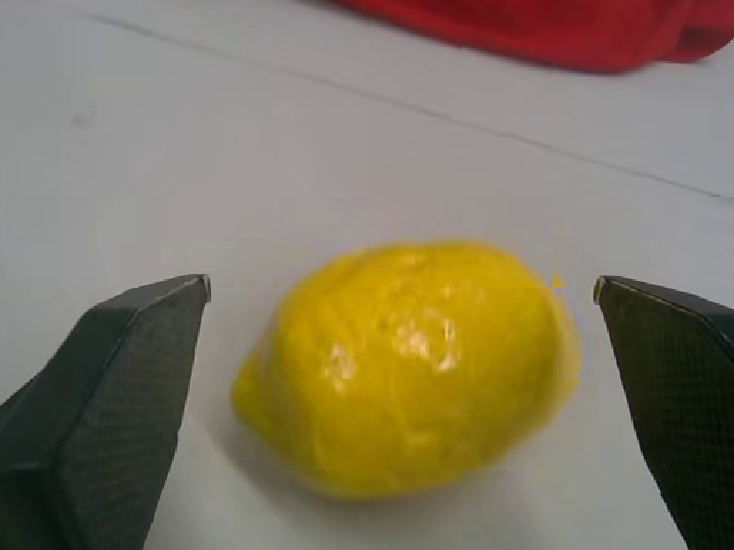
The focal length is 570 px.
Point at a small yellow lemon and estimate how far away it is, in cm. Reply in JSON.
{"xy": [406, 366], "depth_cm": 10.3}
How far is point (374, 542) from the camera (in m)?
0.13
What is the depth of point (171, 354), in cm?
8.3
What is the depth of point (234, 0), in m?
0.29
